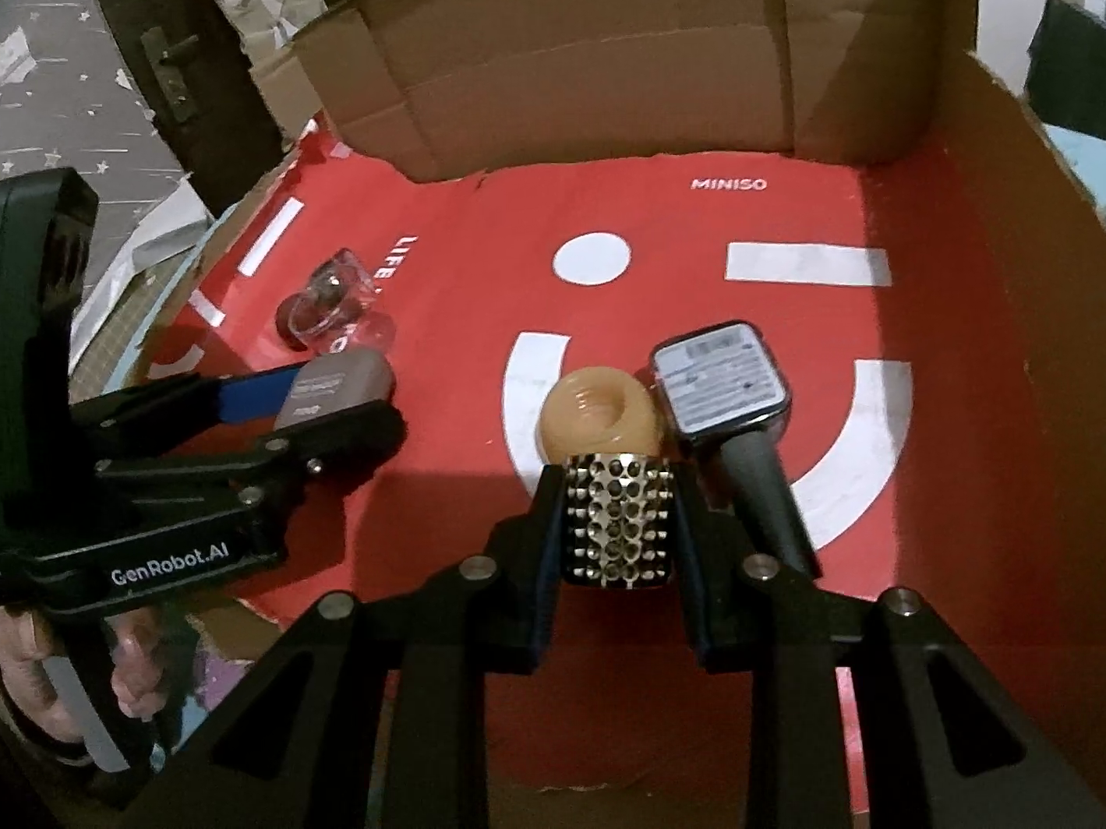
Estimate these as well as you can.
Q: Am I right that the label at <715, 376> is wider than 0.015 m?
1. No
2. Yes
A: 2
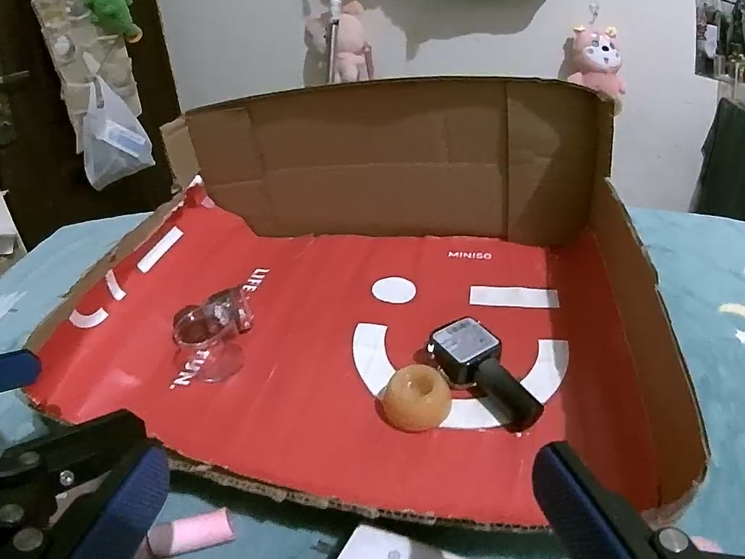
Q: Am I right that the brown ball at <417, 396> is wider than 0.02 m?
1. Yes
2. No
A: 1
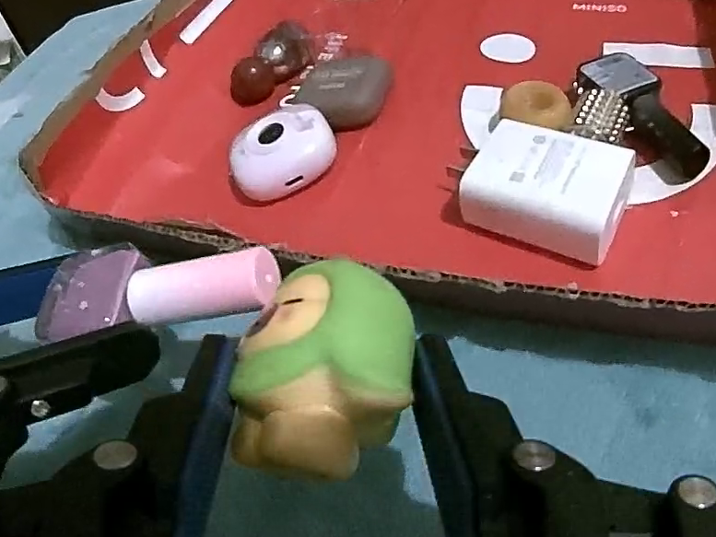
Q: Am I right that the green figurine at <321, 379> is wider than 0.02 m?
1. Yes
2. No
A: 1
